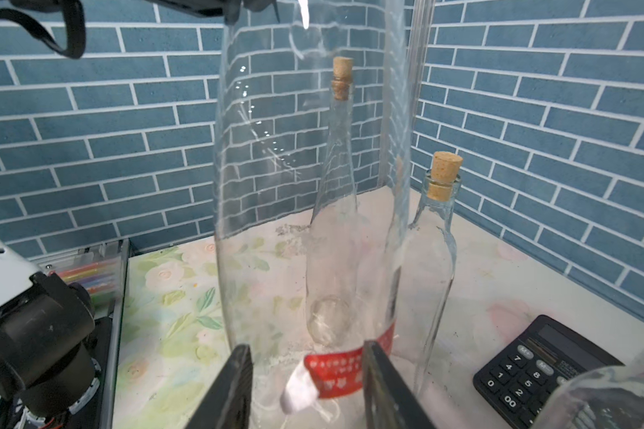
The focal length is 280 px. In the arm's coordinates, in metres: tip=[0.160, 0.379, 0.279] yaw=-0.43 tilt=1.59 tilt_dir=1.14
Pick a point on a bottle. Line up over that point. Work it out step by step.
Bottle: at (618, 388)
Going straight down, the gripper lands: below the picture
Error right in the picture ≈ 0.163 m
Error up in the picture ≈ 0.029 m
Picture right, in the arm's axes = (cos(yaw), sin(yaw)) = (cos(-0.43), sin(-0.43)) = (0.909, -0.417)
Picture up, in the arm's axes = (-sin(yaw), cos(yaw)) = (0.417, 0.909)
Move = error right × picture right + error up × picture up = 0.163 × (0.909, -0.417) + 0.029 × (0.417, 0.909) = (0.160, -0.042) m
Goal = tip + move = (0.160, 0.379) + (0.160, -0.042) = (0.320, 0.337) m
Distance to move = √(0.160² + (-0.042)²) = 0.165 m
Already lined up (within 0.02 m)? 0.165 ≥ 0.02, so no
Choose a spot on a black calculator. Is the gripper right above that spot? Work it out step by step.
Black calculator: at (548, 355)
Going straight down, the gripper lands: below the picture
Error right in the picture ≈ 0.311 m
Error up in the picture ≈ 0.178 m
Picture right, in the arm's axes = (cos(yaw), sin(yaw)) = (cos(-0.43), sin(-0.43)) = (0.909, -0.417)
Picture up, in the arm's axes = (-sin(yaw), cos(yaw)) = (0.417, 0.909)
Move = error right × picture right + error up × picture up = 0.311 × (0.909, -0.417) + 0.178 × (0.417, 0.909) = (0.357, 0.032) m
Goal = tip + move = (0.160, 0.379) + (0.357, 0.032) = (0.517, 0.411) m
Distance to move = √(0.357² + 0.032²) = 0.358 m
Lined up (within 0.02 m)? 0.358 ≥ 0.02, so no
